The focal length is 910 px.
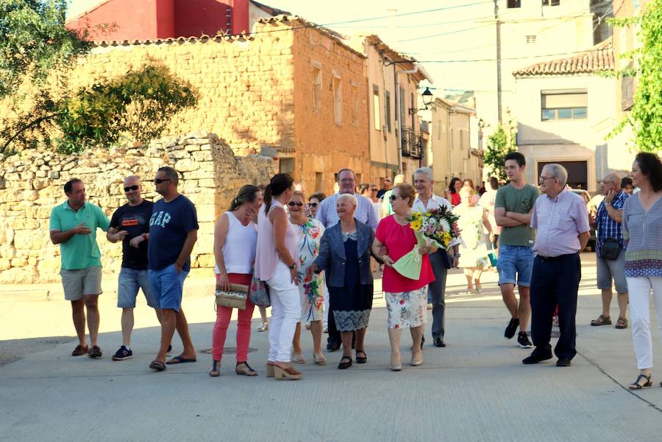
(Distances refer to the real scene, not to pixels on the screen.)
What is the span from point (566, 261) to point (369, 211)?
297cm

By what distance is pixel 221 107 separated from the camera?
23922 millimetres

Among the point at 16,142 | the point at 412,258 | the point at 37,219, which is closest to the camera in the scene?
the point at 412,258

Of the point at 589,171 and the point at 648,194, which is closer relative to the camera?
the point at 648,194

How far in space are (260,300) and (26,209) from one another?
36.2 feet

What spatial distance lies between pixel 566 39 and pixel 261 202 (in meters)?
56.1

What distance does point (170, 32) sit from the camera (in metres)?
28.4

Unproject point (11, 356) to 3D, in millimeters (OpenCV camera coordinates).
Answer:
(-3396, 1434, 9711)

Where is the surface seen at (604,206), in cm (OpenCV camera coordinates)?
(336, -18, 1125)

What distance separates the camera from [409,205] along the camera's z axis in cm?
855

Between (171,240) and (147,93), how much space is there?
14.1m

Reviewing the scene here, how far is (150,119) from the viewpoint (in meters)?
22.3

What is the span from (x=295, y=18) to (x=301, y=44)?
34.9 inches

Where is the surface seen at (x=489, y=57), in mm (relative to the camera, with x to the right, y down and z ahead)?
(10969, -11326, 63250)

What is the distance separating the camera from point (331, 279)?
8500mm

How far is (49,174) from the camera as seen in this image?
17.7 m

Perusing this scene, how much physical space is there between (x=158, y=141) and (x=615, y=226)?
9653 millimetres

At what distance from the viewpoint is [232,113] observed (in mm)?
23875

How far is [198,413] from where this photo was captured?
6527 millimetres

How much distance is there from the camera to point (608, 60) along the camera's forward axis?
38.8 m

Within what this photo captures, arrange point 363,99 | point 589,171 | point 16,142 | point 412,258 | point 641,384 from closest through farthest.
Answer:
point 641,384, point 412,258, point 16,142, point 363,99, point 589,171

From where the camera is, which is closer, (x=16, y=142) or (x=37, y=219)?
(x=37, y=219)

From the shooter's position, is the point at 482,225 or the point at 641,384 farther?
the point at 482,225
